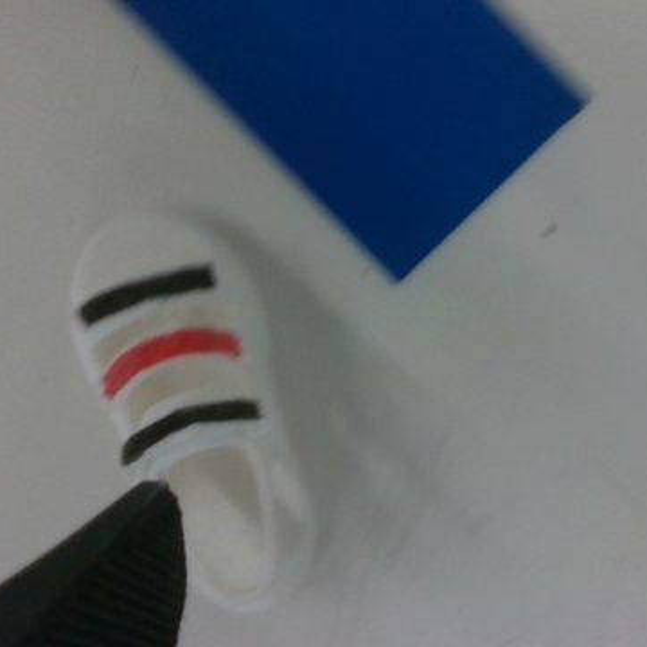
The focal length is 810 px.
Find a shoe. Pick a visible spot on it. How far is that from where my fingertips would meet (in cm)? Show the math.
Where the fingertips would meet: at (432, 538), depth ≈ 11.9 cm
Shoe: at (180, 412), depth ≈ 21.7 cm
Forward = object depth - fingertip depth = 21.7 - 11.9 = 9.8 cm
Right of the fingertips ≈ -6.2 cm
Down from the fingertips ≈ -0.7 cm
Distance = √(forward² + right² + down²) = √(9.8² + (-6.2)² + (-0.7)²) = 11.6 cm
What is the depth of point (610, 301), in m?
0.28
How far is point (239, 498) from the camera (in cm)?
25.3
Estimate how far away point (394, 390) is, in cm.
27.7
